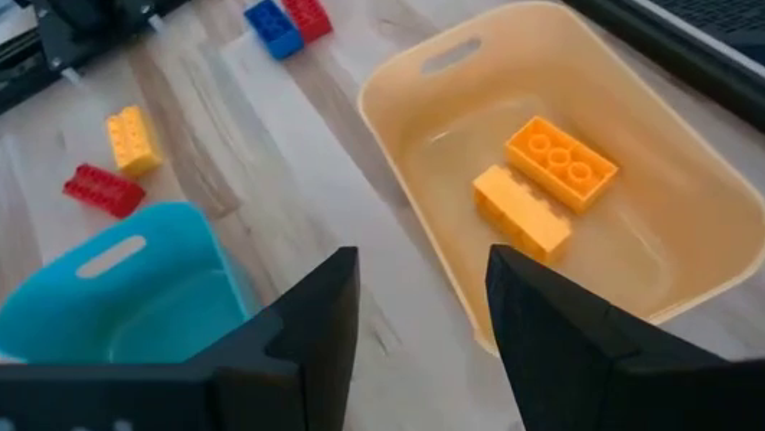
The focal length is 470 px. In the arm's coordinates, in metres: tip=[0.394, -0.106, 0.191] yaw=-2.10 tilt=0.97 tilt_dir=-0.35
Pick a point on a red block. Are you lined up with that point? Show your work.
Red block: pixel (95, 186)
Where the gripper would land if lowered straight down: (483, 400)
Offset right in the picture ~ -0.299 m
Offset up in the picture ~ 0.168 m
Picture right, in the arm's axes = (cos(yaw), sin(yaw)) = (cos(-2.10), sin(-2.10)) = (-0.505, -0.863)
Picture up, in the arm's axes = (-sin(yaw), cos(yaw)) = (0.863, -0.505)
Move = offset right * picture right + offset up * picture up = -0.299 * (-0.505, -0.863) + 0.168 * (0.863, -0.505) = (0.296, 0.173) m
Goal = tip + move = (0.394, -0.106) + (0.296, 0.173) = (0.690, 0.067) m
Distance to move = sqrt(0.296**2 + 0.173**2) = 0.343 m
Lined up (within 0.02 m)? 0.343 >= 0.02, so no
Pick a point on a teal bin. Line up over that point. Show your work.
Teal bin: pixel (144, 294)
Where the gripper would land if lowered straight down: (483, 400)
Offset right in the picture ~ -0.224 m
Offset up in the picture ~ 0.070 m
Picture right, in the arm's axes = (cos(yaw), sin(yaw)) = (cos(-2.10), sin(-2.10)) = (-0.505, -0.863)
Picture up, in the arm's axes = (-sin(yaw), cos(yaw)) = (0.863, -0.505)
Move = offset right * picture right + offset up * picture up = -0.224 * (-0.505, -0.863) + 0.070 * (0.863, -0.505) = (0.174, 0.158) m
Goal = tip + move = (0.394, -0.106) + (0.174, 0.158) = (0.568, 0.052) m
Distance to move = sqrt(0.174**2 + 0.158**2) = 0.235 m
Lined up already (within 0.02 m)? 0.235 >= 0.02, so no
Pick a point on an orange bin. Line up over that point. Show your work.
Orange bin: pixel (669, 242)
Where the gripper would land if lowered straight down: (483, 400)
Offset right in the picture ~ 0.118 m
Offset up in the picture ~ 0.078 m
Picture right, in the arm's axes = (cos(yaw), sin(yaw)) = (cos(-2.10), sin(-2.10)) = (-0.505, -0.863)
Picture up, in the arm's axes = (-sin(yaw), cos(yaw)) = (0.863, -0.505)
Move = offset right * picture right + offset up * picture up = 0.118 * (-0.505, -0.863) + 0.078 * (0.863, -0.505) = (0.008, -0.141) m
Goal = tip + move = (0.394, -0.106) + (0.008, -0.141) = (0.402, -0.247) m
Distance to move = sqrt(0.008**2 + (-0.141)**2) = 0.141 m
Lined up already (within 0.02 m)? 0.141 >= 0.02, so no
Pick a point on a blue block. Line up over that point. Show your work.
Blue block: pixel (278, 33)
Where the gripper would land if lowered straight down: (483, 400)
Offset right in the picture ~ -0.145 m
Offset up in the picture ~ 0.306 m
Picture right, in the arm's axes = (cos(yaw), sin(yaw)) = (cos(-2.10), sin(-2.10)) = (-0.505, -0.863)
Picture up, in the arm's axes = (-sin(yaw), cos(yaw)) = (0.863, -0.505)
Move = offset right * picture right + offset up * picture up = -0.145 * (-0.505, -0.863) + 0.306 * (0.863, -0.505) = (0.337, -0.029) m
Goal = tip + move = (0.394, -0.106) + (0.337, -0.029) = (0.731, -0.135) m
Distance to move = sqrt(0.337**2 + (-0.029)**2) = 0.338 m
Lined up already (within 0.02 m)? 0.338 >= 0.02, so no
